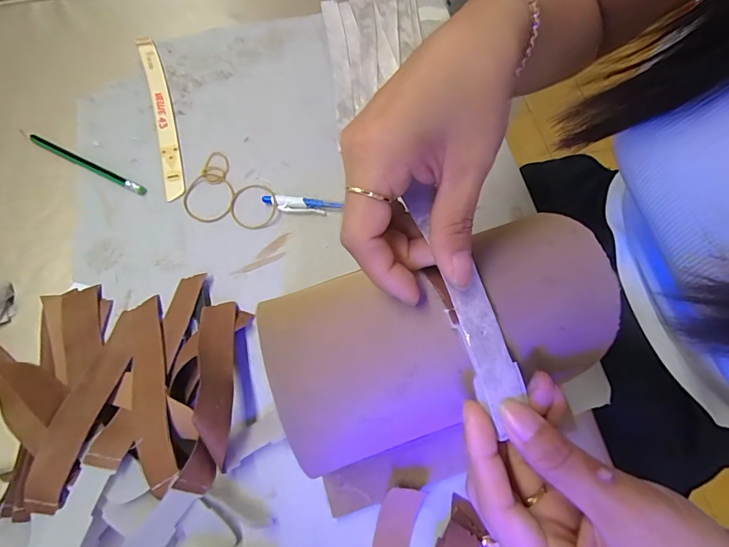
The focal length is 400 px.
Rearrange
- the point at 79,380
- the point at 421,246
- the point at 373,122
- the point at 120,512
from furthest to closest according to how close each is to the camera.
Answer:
1. the point at 79,380
2. the point at 120,512
3. the point at 421,246
4. the point at 373,122

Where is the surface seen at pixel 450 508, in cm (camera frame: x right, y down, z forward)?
(6.0, 16.4, 28.0)

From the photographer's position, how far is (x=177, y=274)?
1.113ft

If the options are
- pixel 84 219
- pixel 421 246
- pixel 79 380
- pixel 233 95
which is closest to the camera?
pixel 421 246

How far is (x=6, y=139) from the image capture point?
384 millimetres

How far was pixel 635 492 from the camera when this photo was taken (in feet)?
0.491

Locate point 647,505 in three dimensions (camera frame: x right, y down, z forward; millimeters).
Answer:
(103, 85, 146)

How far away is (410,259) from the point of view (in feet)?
0.638

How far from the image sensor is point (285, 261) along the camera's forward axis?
13.54 inches

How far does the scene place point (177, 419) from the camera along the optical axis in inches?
10.93

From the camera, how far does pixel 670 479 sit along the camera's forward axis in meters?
0.344

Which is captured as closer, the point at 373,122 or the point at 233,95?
the point at 373,122

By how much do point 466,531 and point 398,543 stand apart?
0.051m

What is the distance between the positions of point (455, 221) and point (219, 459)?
219mm

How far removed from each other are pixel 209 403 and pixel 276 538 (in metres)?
0.104

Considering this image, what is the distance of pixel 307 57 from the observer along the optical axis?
0.420m

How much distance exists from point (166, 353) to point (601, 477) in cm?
29.1

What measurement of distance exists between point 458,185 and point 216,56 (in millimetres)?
368

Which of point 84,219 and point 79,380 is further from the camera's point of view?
point 84,219

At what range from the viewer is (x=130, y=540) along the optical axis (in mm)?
250

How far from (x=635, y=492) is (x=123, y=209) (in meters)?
0.406

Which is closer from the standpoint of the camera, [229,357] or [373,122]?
[373,122]

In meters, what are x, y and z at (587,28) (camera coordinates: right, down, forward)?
(0.169, -0.185, 0.303)
